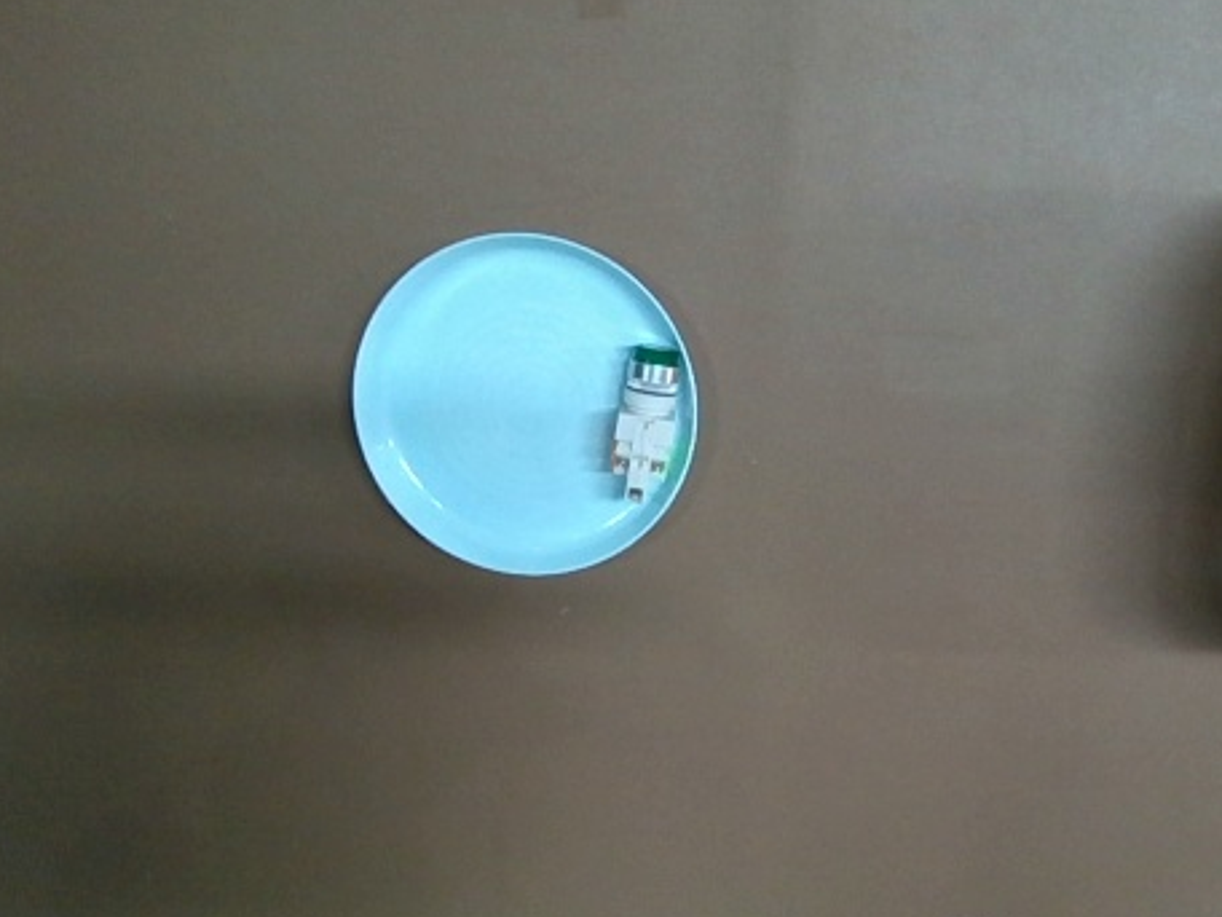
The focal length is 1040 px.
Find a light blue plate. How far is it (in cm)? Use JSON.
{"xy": [491, 357], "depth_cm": 56.2}
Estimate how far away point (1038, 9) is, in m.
0.508
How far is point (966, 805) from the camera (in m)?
0.649
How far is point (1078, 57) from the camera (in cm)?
51.5
